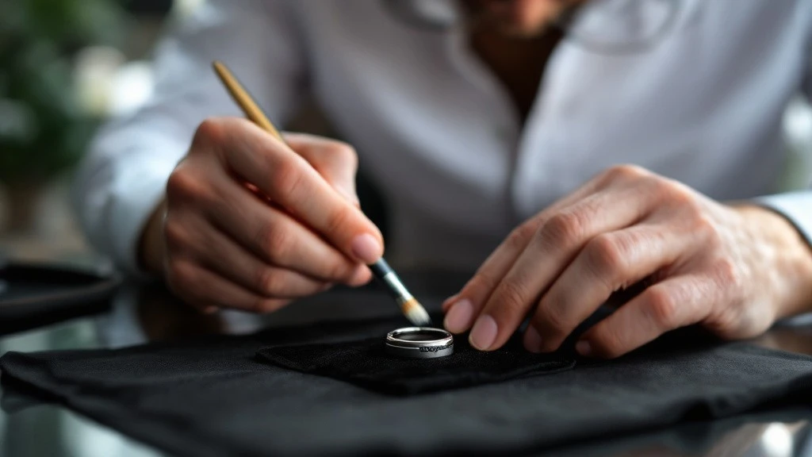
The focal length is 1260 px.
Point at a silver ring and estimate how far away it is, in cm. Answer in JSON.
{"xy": [419, 343], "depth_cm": 39.9}
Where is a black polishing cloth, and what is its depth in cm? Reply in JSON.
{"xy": [415, 370], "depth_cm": 37.7}
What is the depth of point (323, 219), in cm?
44.4
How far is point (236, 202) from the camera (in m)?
0.460
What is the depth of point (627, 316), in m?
0.415
